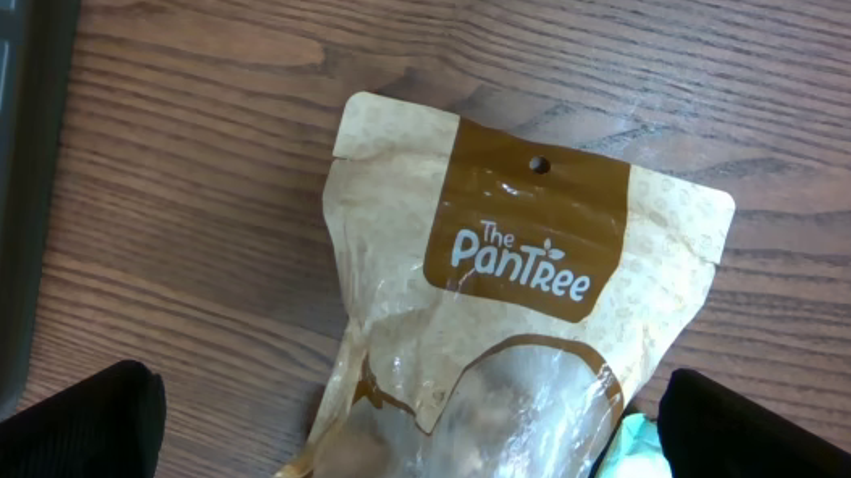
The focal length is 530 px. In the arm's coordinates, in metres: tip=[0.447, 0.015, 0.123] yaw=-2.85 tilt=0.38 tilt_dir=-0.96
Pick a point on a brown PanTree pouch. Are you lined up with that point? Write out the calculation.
Brown PanTree pouch: at (527, 252)
Where the gripper would land: (434, 283)
Gap right in the image ≈ 0.033 m
Gap up in the image ≈ 0.011 m
Image right, in the arm's axes = (cos(yaw), sin(yaw)) = (cos(-2.85), sin(-2.85)) = (-0.958, -0.287)
Image up, in the arm's axes = (-sin(yaw), cos(yaw)) = (0.287, -0.958)
Move = gap right * image right + gap up * image up = 0.033 * (-0.958, -0.287) + 0.011 * (0.287, -0.958) = (-0.028, -0.020) m
Target = tip + move = (0.447, 0.015) + (-0.028, -0.020) = (0.419, -0.005) m
Distance to move = sqrt((-0.028)^2 + (-0.020)^2) = 0.034 m
Lined up (within 0.02 m)? 0.034 >= 0.02, so no
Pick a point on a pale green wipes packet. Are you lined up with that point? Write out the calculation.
Pale green wipes packet: at (627, 472)
Where the gripper would land: (434, 283)
Gap right in the image ≈ 0.075 m
Gap up in the image ≈ -0.078 m
Image right, in the arm's axes = (cos(yaw), sin(yaw)) = (cos(-2.85), sin(-2.85)) = (-0.958, -0.287)
Image up, in the arm's axes = (-sin(yaw), cos(yaw)) = (0.287, -0.958)
Move = gap right * image right + gap up * image up = 0.075 * (-0.958, -0.287) + (-0.078) * (0.287, -0.958) = (-0.094, 0.053) m
Target = tip + move = (0.447, 0.015) + (-0.094, 0.053) = (0.353, 0.068) m
Distance to move = sqrt((-0.094)^2 + 0.053^2) = 0.108 m
Lined up (within 0.02 m)? 0.108 >= 0.02, so no
